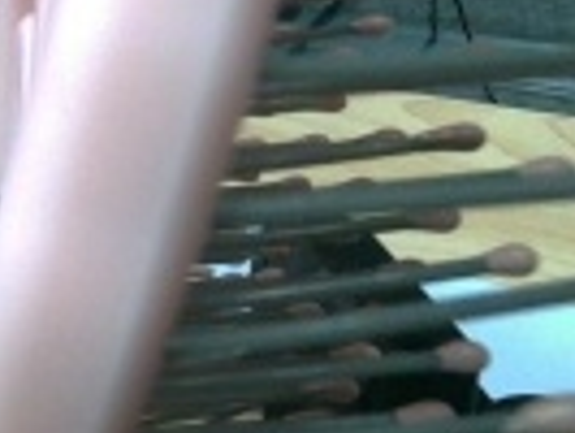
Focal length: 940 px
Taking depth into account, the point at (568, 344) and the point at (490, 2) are 113.5 cm apart.
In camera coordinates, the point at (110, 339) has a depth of 4.7 cm.
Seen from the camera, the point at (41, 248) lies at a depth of 4.5 cm.
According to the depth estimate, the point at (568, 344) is 31.0 cm from the camera.
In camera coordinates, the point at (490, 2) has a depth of 138.1 cm.
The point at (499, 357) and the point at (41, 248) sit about 27.8 cm from each other.
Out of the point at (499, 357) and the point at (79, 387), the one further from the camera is the point at (499, 357).
